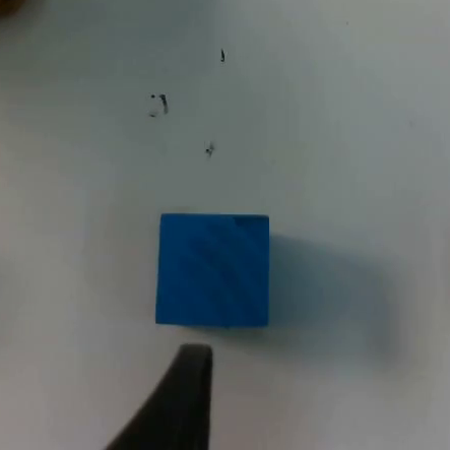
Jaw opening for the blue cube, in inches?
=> 1.9 in
